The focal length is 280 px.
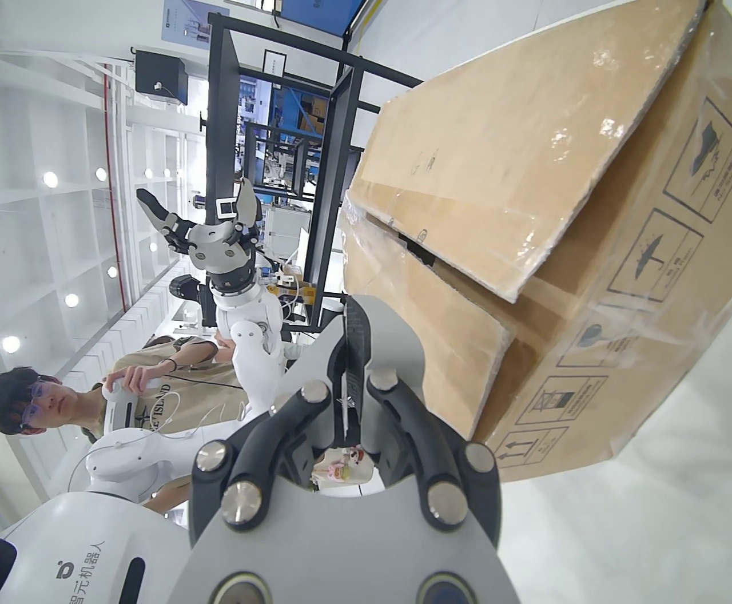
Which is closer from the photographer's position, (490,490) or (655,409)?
(490,490)

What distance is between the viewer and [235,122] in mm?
843

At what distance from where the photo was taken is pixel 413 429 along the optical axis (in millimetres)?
71

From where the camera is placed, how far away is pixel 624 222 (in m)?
0.09

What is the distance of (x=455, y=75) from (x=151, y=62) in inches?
180.67

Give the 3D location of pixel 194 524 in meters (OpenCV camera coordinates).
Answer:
(-0.038, 0.051, 0.062)

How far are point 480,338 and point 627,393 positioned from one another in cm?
11.3

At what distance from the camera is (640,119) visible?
3.07 inches

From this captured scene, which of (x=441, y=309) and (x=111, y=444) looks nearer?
(x=441, y=309)

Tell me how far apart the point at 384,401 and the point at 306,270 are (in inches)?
42.96

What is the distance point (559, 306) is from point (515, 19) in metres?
1.50

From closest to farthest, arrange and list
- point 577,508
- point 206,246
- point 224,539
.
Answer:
point 224,539 → point 577,508 → point 206,246

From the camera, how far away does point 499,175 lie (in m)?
0.13

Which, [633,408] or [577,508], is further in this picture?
[577,508]

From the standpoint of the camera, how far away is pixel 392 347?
96mm

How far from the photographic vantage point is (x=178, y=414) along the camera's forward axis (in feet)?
2.67

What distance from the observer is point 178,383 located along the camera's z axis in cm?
85.6

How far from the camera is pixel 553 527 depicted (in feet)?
0.83

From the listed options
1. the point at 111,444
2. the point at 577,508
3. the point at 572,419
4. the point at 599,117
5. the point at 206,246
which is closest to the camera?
the point at 599,117

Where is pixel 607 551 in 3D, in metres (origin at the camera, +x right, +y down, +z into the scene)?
(0.206, 0.203, 0.205)

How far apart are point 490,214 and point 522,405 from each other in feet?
0.31

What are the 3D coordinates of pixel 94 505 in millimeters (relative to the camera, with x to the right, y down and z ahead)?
(-373, 284, 362)

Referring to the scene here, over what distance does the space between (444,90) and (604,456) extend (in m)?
0.30
